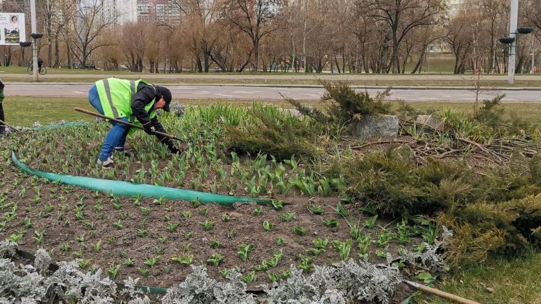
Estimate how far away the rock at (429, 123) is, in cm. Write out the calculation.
Opposite edges: (415, 118), (443, 126)
Actual size ~ 34.6 cm
Apparent size = sqrt((443 - 415)**2 + (126 - 118)**2) = 29 px
Focal length ~ 510 px
Depth = focal length * actual size / apparent size = 510 * 34.6 / 29 = 608.5 cm
